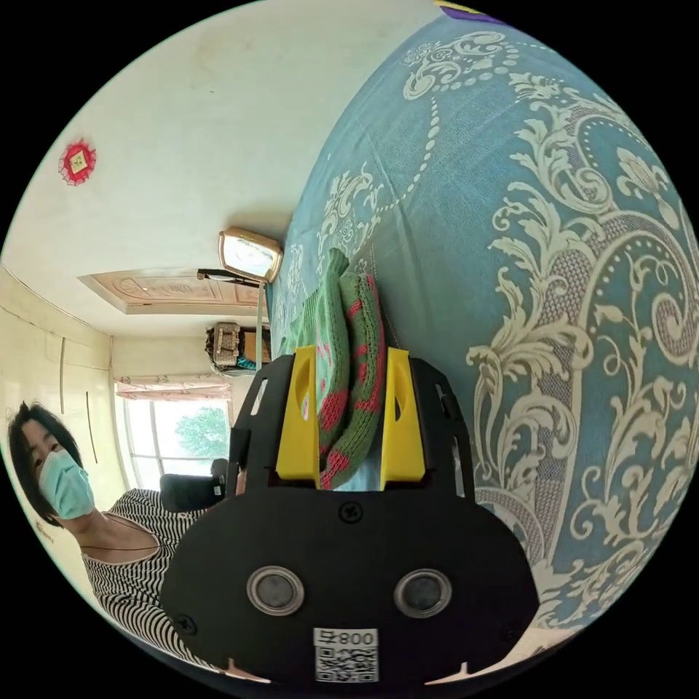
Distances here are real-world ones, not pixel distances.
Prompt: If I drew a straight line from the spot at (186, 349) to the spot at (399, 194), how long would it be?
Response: roughly 323.1 centimetres

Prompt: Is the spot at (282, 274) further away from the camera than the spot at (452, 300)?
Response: yes

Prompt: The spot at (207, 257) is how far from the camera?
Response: roughly 90.2 centimetres

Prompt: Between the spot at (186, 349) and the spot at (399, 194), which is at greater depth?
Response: the spot at (186, 349)

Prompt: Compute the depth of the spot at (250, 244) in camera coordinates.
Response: roughly 79.0 centimetres

